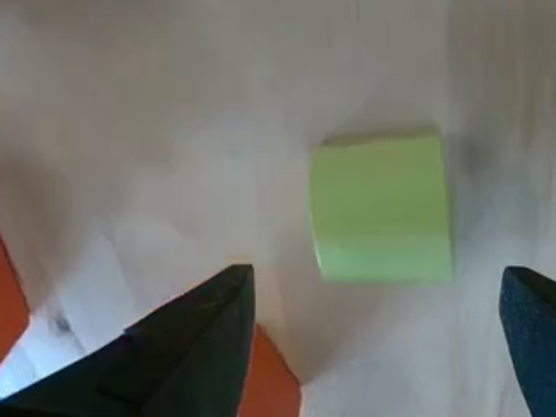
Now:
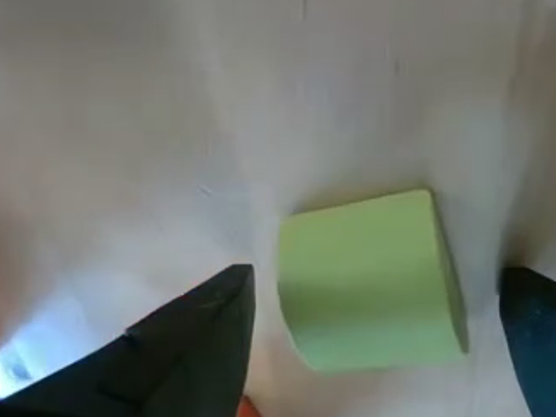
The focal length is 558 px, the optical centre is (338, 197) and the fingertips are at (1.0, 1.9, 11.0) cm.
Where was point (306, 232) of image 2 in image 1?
[328, 166]
